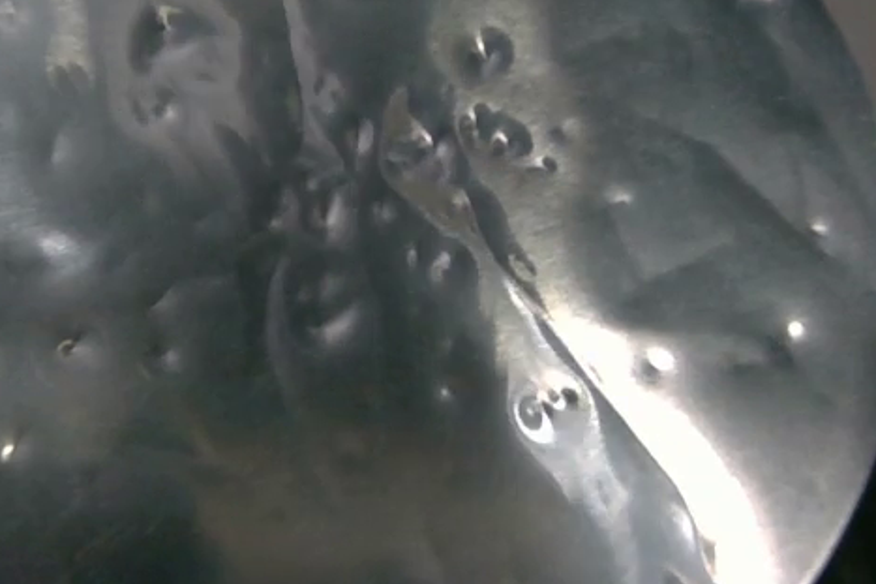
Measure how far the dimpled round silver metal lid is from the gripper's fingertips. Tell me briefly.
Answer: Right now, the dimpled round silver metal lid is 97mm from the gripper tips.
